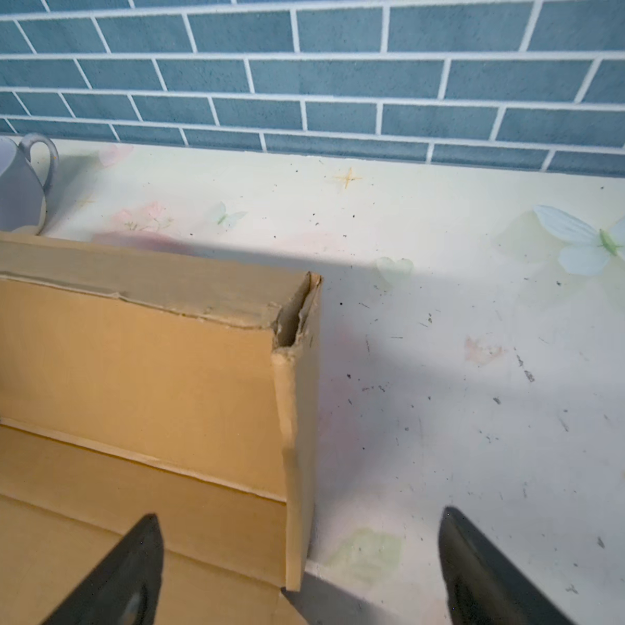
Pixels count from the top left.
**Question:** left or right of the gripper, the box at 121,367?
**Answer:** left

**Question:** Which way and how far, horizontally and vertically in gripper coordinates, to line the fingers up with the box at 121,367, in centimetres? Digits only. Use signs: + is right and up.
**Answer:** [-10.6, -3.1]

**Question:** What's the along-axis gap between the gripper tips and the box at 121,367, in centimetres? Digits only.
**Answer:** 11.8

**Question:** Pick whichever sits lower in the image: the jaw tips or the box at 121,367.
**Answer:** the jaw tips

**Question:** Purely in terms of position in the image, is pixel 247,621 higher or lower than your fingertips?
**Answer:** lower

